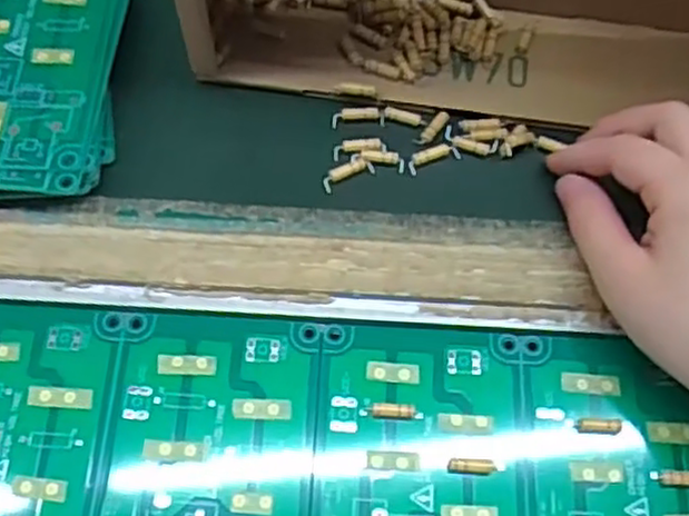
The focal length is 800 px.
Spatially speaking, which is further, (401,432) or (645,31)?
(645,31)

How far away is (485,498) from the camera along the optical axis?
316mm

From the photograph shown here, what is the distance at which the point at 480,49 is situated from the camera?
382 mm

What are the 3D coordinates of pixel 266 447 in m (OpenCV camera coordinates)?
(-0.032, 0.077, 0.321)

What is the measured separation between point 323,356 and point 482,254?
82 millimetres

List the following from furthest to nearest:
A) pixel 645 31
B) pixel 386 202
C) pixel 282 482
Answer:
pixel 645 31, pixel 386 202, pixel 282 482

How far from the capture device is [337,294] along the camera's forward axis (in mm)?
339

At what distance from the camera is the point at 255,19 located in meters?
0.39

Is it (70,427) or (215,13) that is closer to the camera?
(70,427)

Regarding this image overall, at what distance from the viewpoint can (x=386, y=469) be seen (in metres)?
0.32

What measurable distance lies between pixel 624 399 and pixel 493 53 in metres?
0.17

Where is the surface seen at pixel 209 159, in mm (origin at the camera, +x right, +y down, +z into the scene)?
(-62, -45, 364)

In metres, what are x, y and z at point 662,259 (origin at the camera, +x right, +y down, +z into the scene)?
(0.121, 0.001, 0.304)

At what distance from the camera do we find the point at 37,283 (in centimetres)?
34.0

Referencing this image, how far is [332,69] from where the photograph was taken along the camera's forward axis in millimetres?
377

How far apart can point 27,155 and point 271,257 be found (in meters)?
0.11

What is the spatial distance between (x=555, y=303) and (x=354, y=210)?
95 millimetres

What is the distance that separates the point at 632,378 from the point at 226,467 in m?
0.17

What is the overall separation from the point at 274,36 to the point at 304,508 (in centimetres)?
21.8

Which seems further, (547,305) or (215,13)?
(215,13)

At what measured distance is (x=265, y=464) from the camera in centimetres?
31.8

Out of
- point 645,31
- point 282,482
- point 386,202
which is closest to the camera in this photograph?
point 282,482

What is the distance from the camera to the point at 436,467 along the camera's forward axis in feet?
1.05
